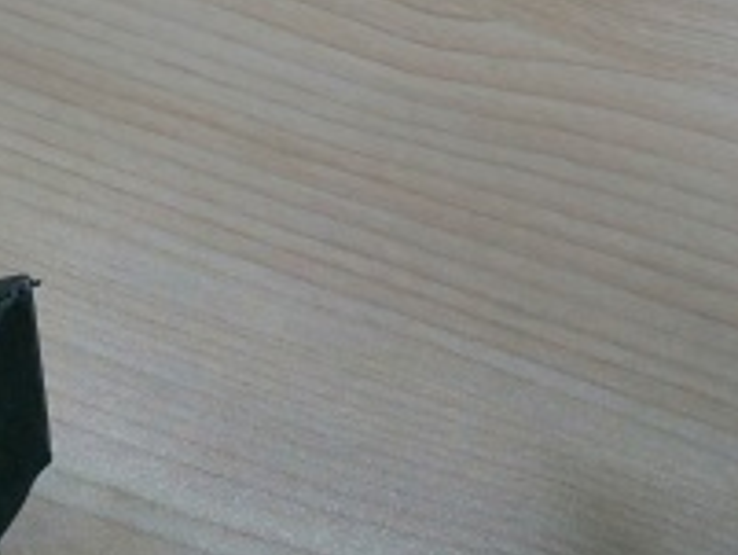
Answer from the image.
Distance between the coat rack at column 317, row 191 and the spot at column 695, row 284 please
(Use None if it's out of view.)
None
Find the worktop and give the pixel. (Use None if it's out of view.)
column 523, row 90
